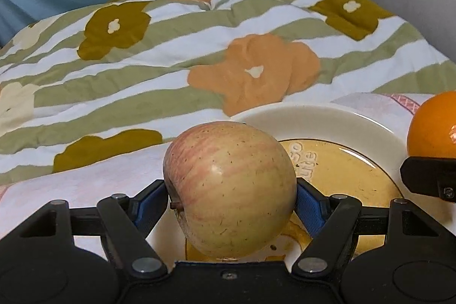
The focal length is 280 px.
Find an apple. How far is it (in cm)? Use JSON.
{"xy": [229, 177], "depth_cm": 11.0}
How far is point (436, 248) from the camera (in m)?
0.06
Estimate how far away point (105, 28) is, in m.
0.77
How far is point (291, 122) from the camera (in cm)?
22.4
